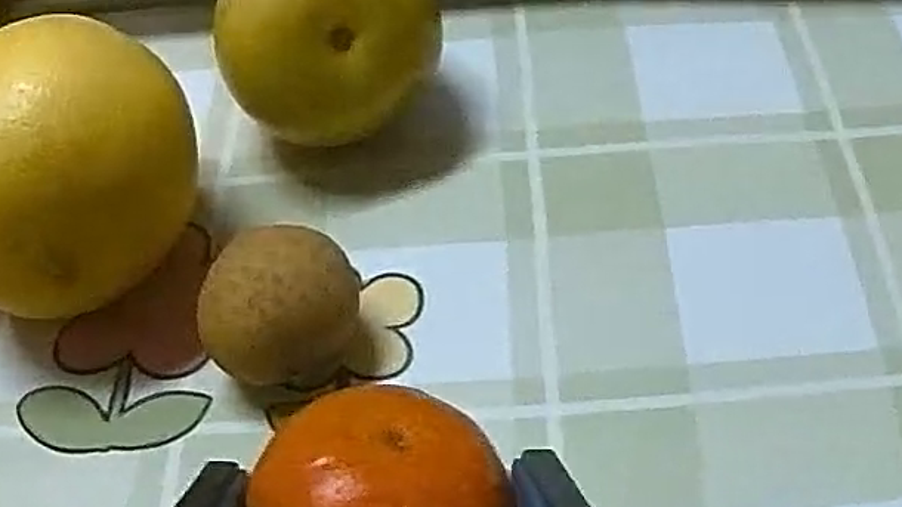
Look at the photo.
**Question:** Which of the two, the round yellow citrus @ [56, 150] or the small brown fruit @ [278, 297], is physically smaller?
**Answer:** The small brown fruit.

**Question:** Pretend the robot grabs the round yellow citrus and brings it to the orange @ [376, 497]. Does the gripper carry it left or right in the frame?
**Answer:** Right.

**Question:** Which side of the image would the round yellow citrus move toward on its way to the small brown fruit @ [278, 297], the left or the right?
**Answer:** Right.

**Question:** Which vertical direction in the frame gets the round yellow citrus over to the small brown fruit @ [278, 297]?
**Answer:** Down.

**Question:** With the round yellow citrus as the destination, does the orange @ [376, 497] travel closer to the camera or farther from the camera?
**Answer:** Farther.

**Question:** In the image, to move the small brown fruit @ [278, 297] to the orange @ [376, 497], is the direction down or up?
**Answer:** Down.

